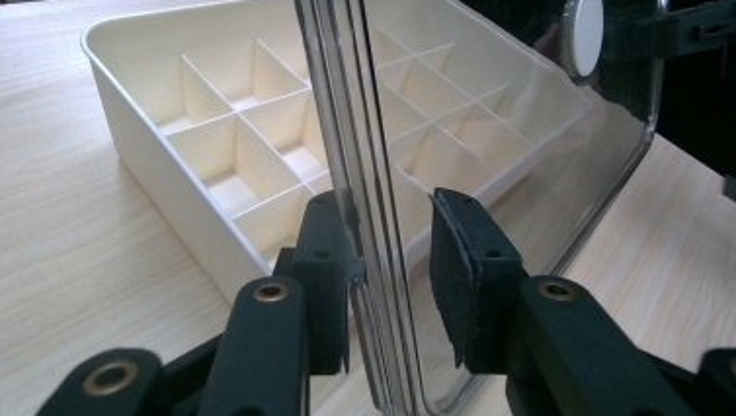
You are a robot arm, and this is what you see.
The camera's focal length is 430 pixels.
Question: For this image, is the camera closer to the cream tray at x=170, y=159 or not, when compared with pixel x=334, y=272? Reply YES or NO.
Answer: NO.

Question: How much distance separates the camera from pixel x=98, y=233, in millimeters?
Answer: 223

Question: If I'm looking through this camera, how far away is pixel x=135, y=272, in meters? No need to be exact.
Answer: 0.22

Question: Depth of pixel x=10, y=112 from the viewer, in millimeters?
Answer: 253

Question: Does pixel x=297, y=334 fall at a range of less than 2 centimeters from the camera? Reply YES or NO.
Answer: NO.

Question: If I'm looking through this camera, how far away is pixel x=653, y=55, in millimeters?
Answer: 278

